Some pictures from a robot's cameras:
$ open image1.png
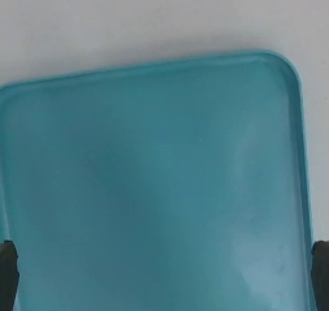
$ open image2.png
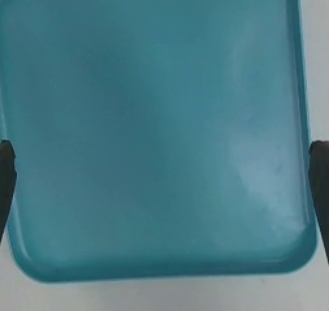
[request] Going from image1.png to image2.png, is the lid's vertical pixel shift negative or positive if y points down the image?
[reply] Negative.
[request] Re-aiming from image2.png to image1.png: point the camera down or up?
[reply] Up.
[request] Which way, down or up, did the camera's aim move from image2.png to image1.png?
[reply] Up.
